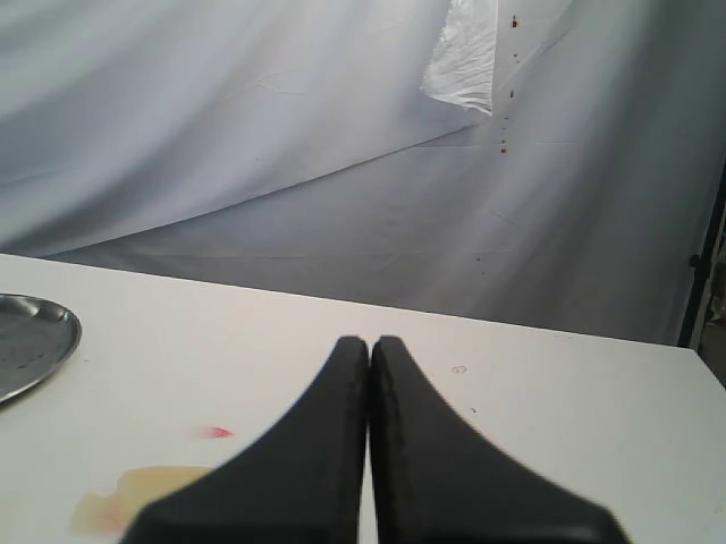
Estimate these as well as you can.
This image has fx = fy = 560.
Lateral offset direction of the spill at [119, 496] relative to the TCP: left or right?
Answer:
Pretty sure it's left.
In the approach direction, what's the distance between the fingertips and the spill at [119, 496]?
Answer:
Approx. 6.9 in.
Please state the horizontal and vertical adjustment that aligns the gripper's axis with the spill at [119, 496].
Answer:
Go 5.9 in to the left and 7.6 in down.
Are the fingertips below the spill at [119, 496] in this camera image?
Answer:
No.
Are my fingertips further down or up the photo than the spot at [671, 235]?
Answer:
The fingertips are further down in the photo.
